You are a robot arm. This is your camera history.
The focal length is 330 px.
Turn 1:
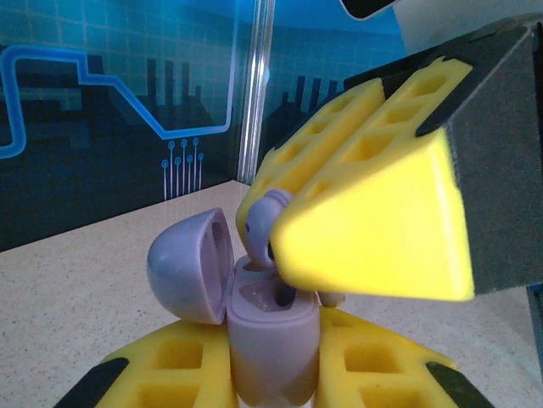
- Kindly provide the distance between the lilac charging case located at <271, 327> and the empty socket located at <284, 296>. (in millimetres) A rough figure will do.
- About 14 mm.
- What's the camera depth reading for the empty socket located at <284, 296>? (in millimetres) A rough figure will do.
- About 75 mm.
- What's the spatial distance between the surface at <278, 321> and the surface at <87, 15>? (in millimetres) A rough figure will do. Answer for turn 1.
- About 616 mm.
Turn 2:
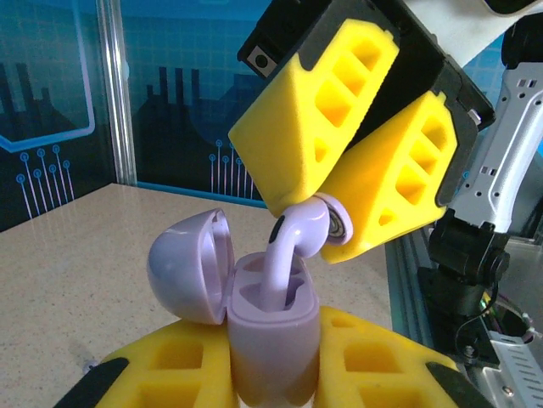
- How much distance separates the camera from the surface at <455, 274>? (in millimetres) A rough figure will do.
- About 439 mm.
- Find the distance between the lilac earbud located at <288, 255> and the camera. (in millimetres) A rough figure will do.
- About 72 mm.
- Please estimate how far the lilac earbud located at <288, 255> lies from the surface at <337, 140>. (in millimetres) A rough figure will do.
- About 33 mm.
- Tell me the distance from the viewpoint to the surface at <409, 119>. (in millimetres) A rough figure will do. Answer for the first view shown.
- About 74 mm.
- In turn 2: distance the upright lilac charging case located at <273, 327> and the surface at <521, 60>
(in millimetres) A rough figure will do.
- About 468 mm.
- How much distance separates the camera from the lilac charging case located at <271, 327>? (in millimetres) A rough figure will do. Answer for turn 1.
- About 61 mm.
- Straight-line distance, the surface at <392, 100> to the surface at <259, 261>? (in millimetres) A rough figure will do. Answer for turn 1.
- About 50 mm.
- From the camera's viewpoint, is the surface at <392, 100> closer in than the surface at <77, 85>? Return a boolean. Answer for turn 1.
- True
